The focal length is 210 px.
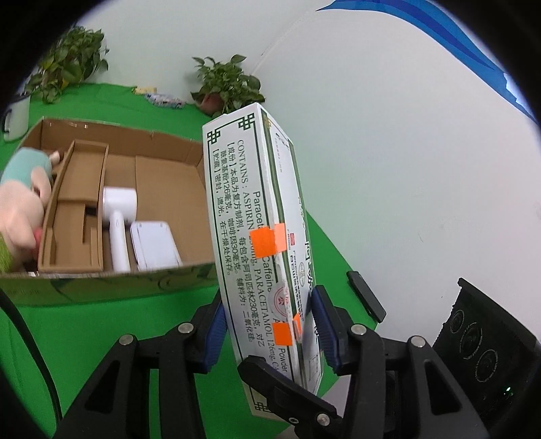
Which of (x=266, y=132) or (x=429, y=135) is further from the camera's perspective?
(x=429, y=135)

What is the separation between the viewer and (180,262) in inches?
11.04

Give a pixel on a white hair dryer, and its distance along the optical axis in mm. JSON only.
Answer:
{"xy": [118, 216], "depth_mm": 238}

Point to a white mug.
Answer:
[15, 118]

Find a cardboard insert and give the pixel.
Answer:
[78, 209]

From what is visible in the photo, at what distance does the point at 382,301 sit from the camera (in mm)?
607

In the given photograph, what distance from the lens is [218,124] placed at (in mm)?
99

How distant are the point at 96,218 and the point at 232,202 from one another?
28.8 cm

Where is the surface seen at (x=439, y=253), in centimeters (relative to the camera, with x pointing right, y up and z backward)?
(51.1, -6.2, -48.5)

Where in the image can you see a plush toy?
(20, 209)

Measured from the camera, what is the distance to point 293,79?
0.818 metres

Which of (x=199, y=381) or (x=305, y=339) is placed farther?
(x=199, y=381)

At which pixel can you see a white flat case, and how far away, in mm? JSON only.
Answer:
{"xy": [156, 243], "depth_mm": 272}

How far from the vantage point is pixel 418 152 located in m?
0.512

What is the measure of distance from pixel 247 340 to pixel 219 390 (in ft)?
0.615

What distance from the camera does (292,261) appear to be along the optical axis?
10.3 cm

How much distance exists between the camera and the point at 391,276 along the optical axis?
591mm

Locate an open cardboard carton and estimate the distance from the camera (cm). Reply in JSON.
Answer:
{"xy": [162, 188], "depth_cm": 38.9}

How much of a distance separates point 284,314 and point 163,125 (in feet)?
2.607

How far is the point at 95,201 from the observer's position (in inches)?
8.62

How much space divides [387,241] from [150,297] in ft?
2.146

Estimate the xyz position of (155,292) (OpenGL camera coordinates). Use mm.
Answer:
(-161, -81, -245)

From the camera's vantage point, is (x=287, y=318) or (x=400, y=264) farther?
(x=400, y=264)
